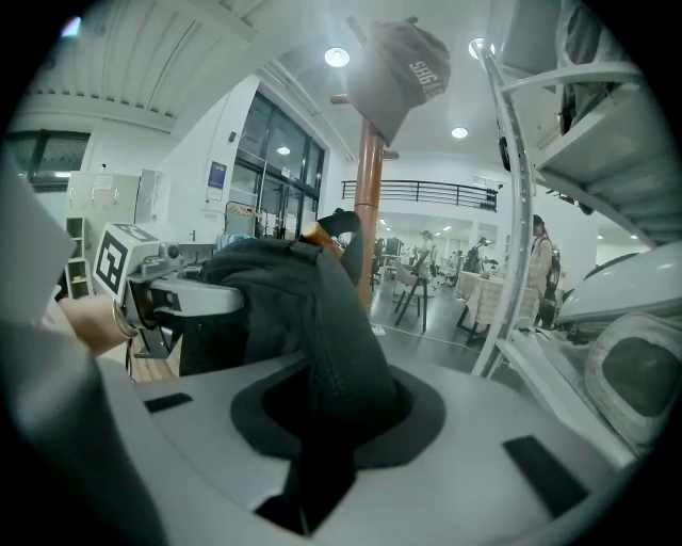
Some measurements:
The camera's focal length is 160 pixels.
Seen from the camera, the spot at pixel 230,238 lies at a depth of 1.98 m.
Looking through the camera, the spot at pixel 325,142 is about 4.58 m away.
Depth comparison of the spot at pixel 471,225 and the spot at pixel 433,314: the farther is the spot at pixel 471,225.
